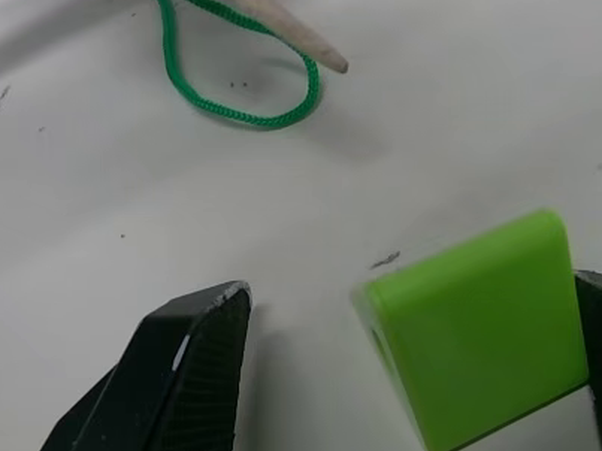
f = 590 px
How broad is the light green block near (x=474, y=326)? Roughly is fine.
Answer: 3 centimetres
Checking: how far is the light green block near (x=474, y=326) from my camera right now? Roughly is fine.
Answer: 8 centimetres
